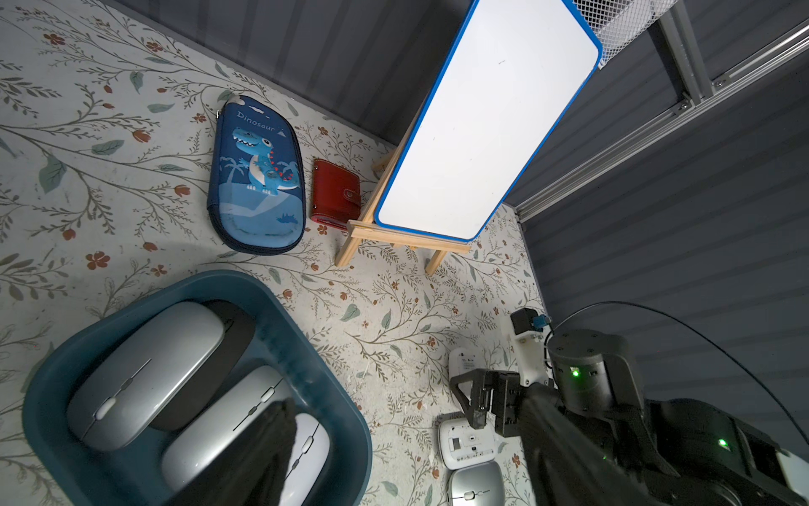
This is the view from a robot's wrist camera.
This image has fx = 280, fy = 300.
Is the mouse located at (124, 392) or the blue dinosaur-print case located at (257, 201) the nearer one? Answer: The mouse
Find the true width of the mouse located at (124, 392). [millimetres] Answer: 57 mm
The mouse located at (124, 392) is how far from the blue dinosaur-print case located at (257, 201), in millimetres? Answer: 210 mm
